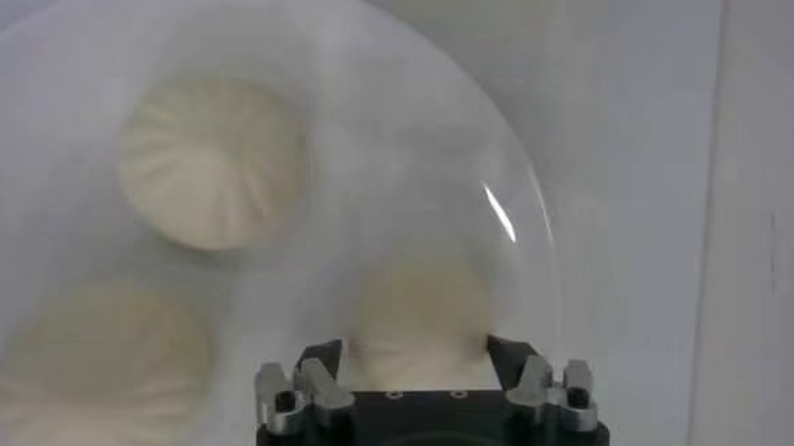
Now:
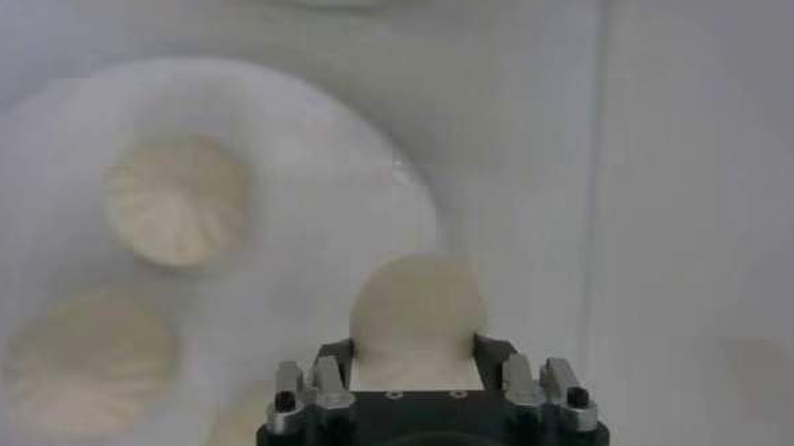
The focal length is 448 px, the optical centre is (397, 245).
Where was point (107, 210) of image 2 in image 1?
[121, 175]
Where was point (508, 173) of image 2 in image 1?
[624, 130]
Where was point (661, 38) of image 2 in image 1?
out of view
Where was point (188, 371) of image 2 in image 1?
[230, 386]
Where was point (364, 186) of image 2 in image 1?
[453, 144]
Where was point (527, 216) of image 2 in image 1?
[646, 185]
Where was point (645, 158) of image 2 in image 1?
[791, 111]
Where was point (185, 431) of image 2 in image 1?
out of view
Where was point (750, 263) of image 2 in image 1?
out of view
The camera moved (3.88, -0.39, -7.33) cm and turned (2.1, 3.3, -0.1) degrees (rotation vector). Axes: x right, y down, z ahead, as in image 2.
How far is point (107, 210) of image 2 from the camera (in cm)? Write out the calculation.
Same point in image 1: (121, 175)
Lens distortion: small
Without the rotation = (121, 175) rotated by (-2.1, -3.3, 0.1) degrees = (86, 189)
Parallax in x = 86 − 107 = -21 px
Pixels from centre = 86 − 397 = -311 px
Depth = (focal length × move right − pixels from centre × move ahead) / parallax = (448 × 3.88 − (-311) × (-7.33)) / (-21) = (1738.24 − 2279.63) / (-21) = -541.39 / (-21) = 25.8 cm
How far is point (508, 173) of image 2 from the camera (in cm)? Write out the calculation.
Same point in image 1: (624, 130)
Lens distortion: small
Without the rotation = (624, 130) rotated by (-2.1, -3.3, 0.1) degrees = (591, 151)
Parallax in x = 591 − 508 = 83 px
Pixels from centre = 591 − 397 = 194 px
Depth = (focal length × move right − pixels from centre × move ahead) / parallax = (448 × 3.88 − 194 × (-7.33)) / 83 = (1738.24 − (-1422.02)) / 83 = 3160.26 / 83 = 38.1 cm
